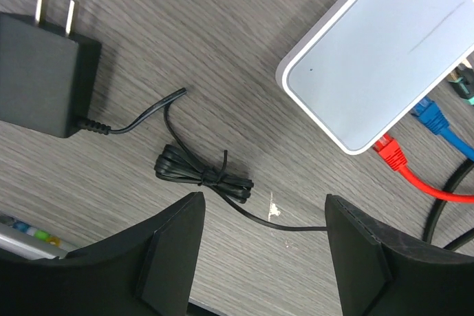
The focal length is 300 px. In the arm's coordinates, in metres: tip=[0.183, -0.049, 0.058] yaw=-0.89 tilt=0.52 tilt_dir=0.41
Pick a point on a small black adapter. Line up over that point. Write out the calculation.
Small black adapter: at (45, 56)
Going straight down, the gripper lands at: (251, 166)
Error right in the image ≈ -0.095 m
Error up in the image ≈ 0.068 m
Image right, in the arm's axes = (cos(yaw), sin(yaw)) = (cos(-0.89), sin(-0.89)) = (0.629, -0.777)
Image up, in the arm's axes = (-sin(yaw), cos(yaw)) = (0.777, 0.629)
Move = error right × image right + error up × image up = -0.095 × (0.629, -0.777) + 0.068 × (0.777, 0.629) = (-0.007, 0.117) m
New position = tip + move = (0.183, -0.049) + (-0.007, 0.117) = (0.176, 0.068) m
Distance to move = √((-0.007)² + 0.117²) = 0.117 m
Lined up already (within 0.02 m)? 0.117 ≥ 0.02, so no
